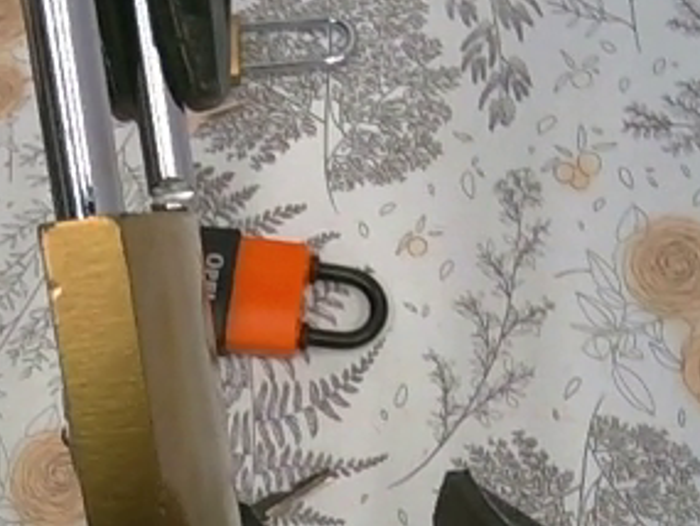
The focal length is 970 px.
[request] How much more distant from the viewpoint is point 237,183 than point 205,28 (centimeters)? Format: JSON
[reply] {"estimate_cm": 24.3}
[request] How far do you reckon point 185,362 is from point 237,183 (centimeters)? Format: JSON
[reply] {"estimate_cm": 28.2}
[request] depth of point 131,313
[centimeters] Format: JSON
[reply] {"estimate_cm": 9.6}
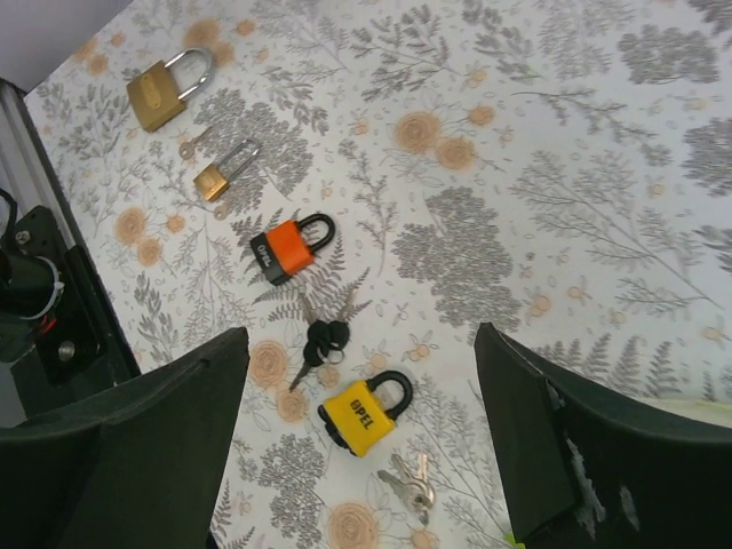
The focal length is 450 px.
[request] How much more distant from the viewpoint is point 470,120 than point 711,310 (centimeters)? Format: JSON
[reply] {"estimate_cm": 7.6}
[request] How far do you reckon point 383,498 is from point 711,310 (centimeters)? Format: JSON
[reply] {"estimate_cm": 26.5}
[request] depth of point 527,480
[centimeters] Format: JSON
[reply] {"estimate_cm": 10.2}
